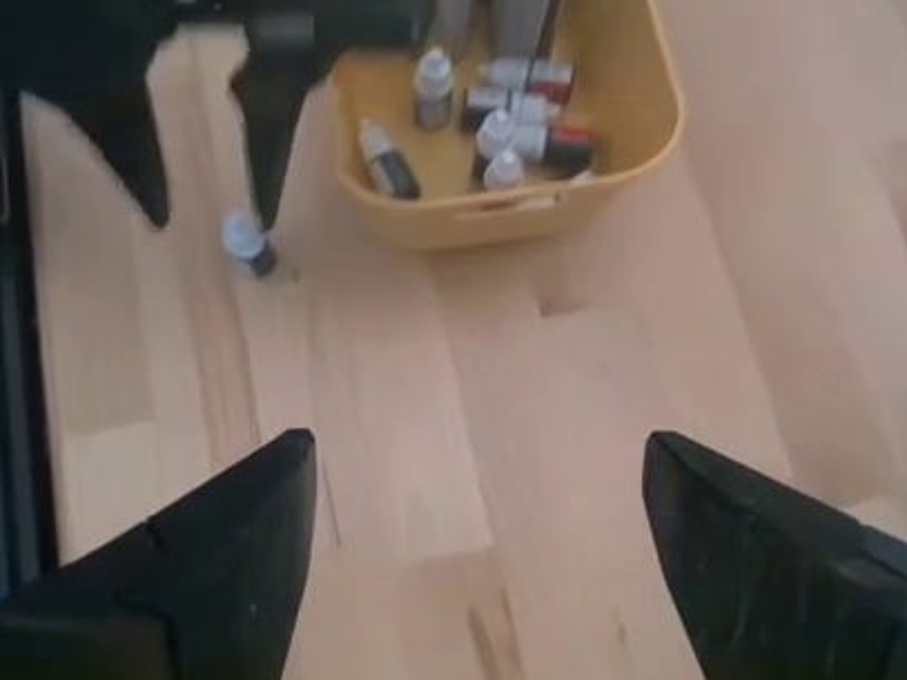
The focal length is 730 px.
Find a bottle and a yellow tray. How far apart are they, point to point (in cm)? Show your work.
Bottle: pixel (435, 68), depth ≈ 34.3 cm
Yellow tray: pixel (622, 103), depth ≈ 33.3 cm
Offset across the image ≈ 8.9 cm
Depth offset = 34.3 - 33.3 = 1.0 cm
Straight-line distance = √(offset across the image² + depth offset²) = √(8.9² + 1.0²) = 9.0 cm
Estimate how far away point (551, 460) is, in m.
0.332
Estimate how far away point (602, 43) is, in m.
0.344
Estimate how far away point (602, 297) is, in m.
0.351
